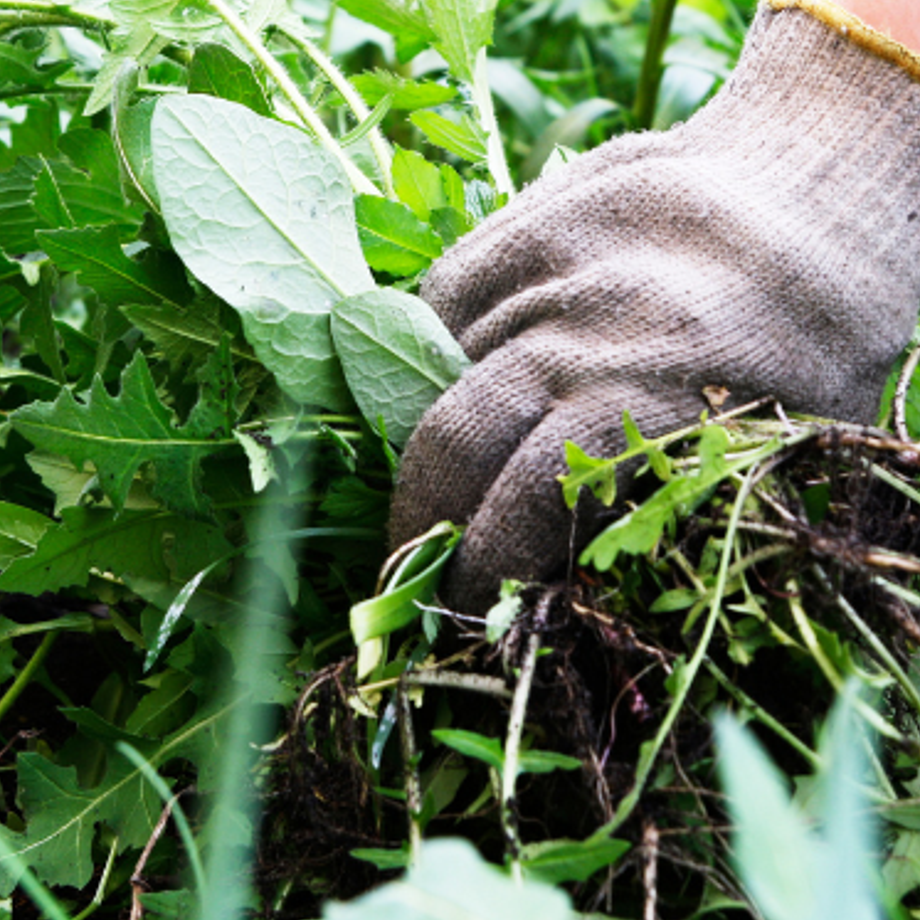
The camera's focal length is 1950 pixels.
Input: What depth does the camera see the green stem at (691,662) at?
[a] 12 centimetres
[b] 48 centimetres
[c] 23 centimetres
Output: b
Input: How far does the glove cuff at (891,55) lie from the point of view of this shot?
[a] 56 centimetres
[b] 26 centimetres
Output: a
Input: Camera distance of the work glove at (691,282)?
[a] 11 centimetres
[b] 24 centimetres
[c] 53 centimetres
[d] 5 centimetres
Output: c
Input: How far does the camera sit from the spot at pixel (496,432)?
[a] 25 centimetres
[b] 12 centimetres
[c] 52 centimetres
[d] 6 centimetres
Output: c
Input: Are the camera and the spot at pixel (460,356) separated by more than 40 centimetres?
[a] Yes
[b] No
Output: a
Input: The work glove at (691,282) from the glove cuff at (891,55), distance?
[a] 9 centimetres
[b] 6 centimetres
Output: a
